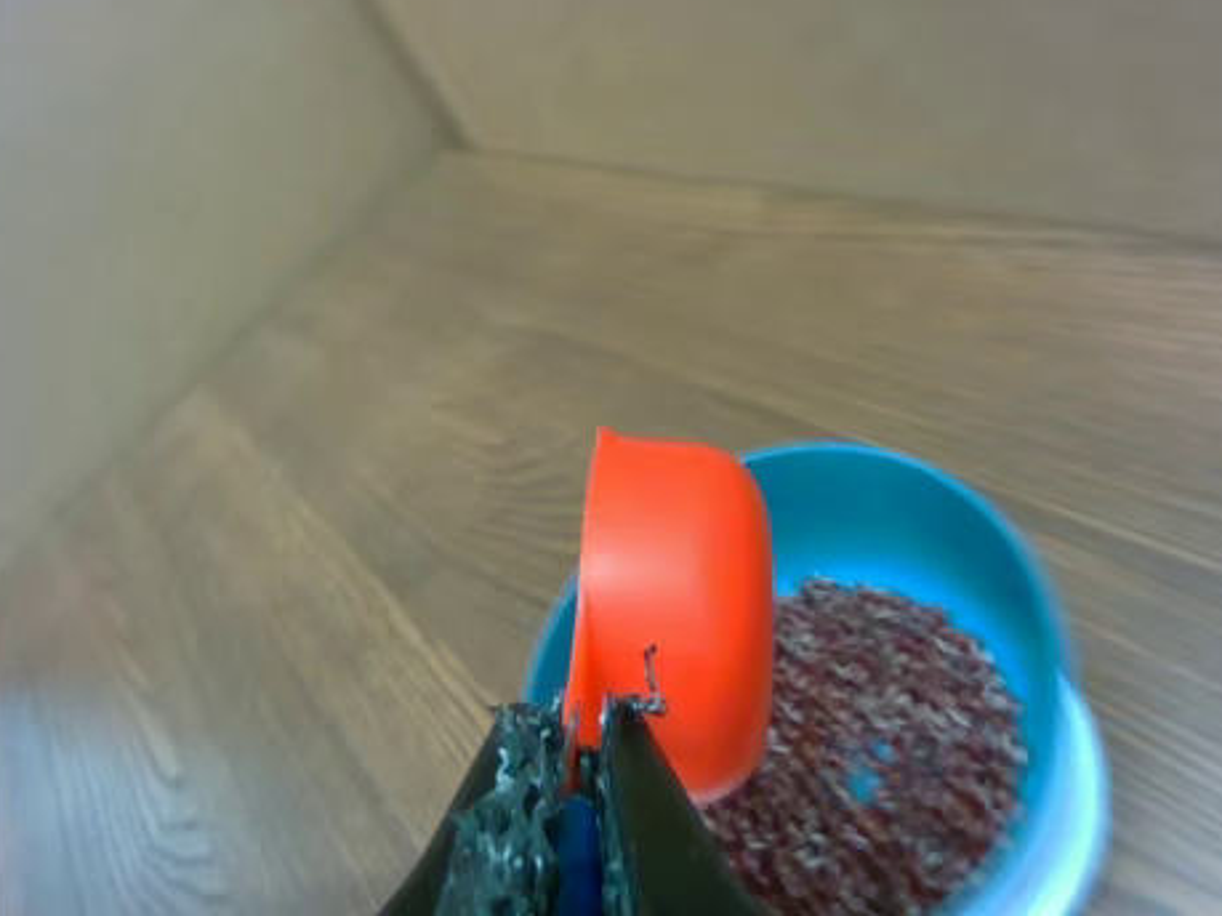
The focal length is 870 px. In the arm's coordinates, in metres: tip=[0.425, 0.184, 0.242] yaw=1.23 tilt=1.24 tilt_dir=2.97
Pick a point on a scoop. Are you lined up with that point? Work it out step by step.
Scoop: pixel (674, 552)
Spot straight below the gripper: below the image
Offset right in the image ≈ 0.006 m
Offset up in the image ≈ 0.035 m
Image right, in the arm's axes = (cos(yaw), sin(yaw)) = (cos(1.23), sin(1.23)) = (0.334, 0.942)
Image up, in the arm's axes = (-sin(yaw), cos(yaw)) = (-0.942, 0.334)
Move = offset right × image right + offset up × image up = 0.006 × (0.334, 0.942) + 0.035 × (-0.942, 0.334) = (-0.031, 0.017) m
Target = tip + move = (0.425, 0.184) + (-0.031, 0.017) = (0.394, 0.201) m
Distance to move = √((-0.031)² + 0.017²) = 0.035 m
Lined up (within 0.02 m)? 0.035 ≥ 0.02, so no
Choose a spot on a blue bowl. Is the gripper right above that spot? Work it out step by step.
Blue bowl: pixel (882, 525)
Spot straight below the gripper: below the image
Offset right in the image ≈ 0.023 m
Offset up in the image ≈ 0.148 m
Image right, in the arm's axes = (cos(yaw), sin(yaw)) = (cos(1.23), sin(1.23)) = (0.334, 0.942)
Image up, in the arm's axes = (-sin(yaw), cos(yaw)) = (-0.942, 0.334)
Move = offset right × image right + offset up × image up = 0.023 × (0.334, 0.942) + 0.148 × (-0.942, 0.334) = (-0.132, 0.071) m
Target = tip + move = (0.425, 0.184) + (-0.132, 0.071) = (0.293, 0.255) m
Distance to move = √((-0.132)² + 0.071²) = 0.150 m
Lined up (within 0.02 m)? 0.150 ≥ 0.02, so no
